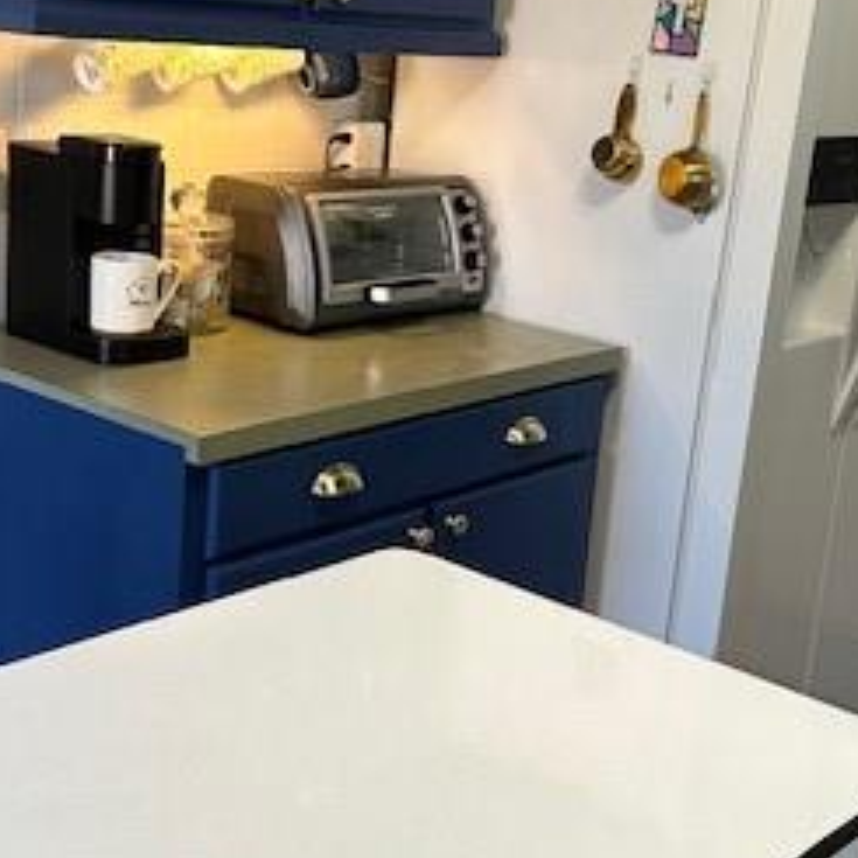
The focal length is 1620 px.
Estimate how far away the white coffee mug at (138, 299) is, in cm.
235.9
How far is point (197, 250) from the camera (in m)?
2.652
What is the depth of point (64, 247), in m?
2.416
